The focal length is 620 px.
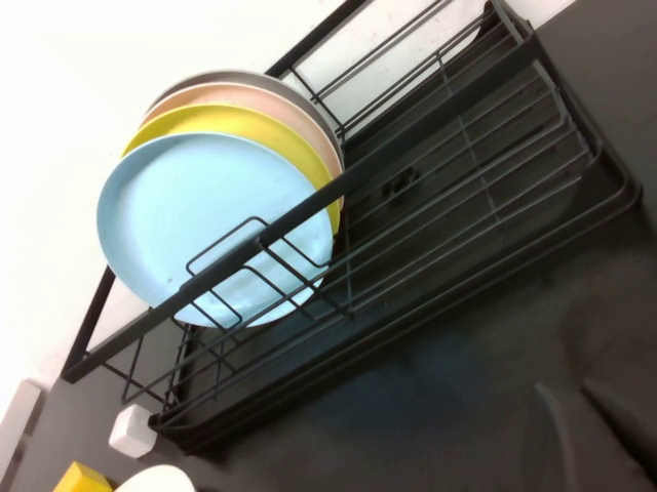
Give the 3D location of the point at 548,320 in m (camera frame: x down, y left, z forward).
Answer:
(0.038, -0.140, 0.392)

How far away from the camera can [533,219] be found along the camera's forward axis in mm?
444

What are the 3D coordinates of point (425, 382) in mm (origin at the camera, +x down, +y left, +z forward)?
(84, -68, 425)

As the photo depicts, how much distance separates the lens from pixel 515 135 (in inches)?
20.23

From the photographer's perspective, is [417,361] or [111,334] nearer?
[417,361]

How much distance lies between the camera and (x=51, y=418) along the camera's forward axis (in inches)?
30.66

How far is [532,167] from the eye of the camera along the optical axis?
477 mm

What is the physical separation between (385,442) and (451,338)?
0.084 m

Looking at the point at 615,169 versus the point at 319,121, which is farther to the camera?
the point at 319,121

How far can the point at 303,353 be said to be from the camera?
51.9 centimetres

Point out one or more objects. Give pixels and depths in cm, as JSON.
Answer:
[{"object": "rack", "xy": [463, 205], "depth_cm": 50.4}]

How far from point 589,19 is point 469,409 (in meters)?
0.383

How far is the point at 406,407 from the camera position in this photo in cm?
42.3

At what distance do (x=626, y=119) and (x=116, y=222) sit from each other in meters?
0.398

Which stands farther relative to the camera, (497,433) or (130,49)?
(130,49)

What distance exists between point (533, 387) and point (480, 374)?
0.124 ft

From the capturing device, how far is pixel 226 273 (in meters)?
0.428

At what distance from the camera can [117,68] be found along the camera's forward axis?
631mm
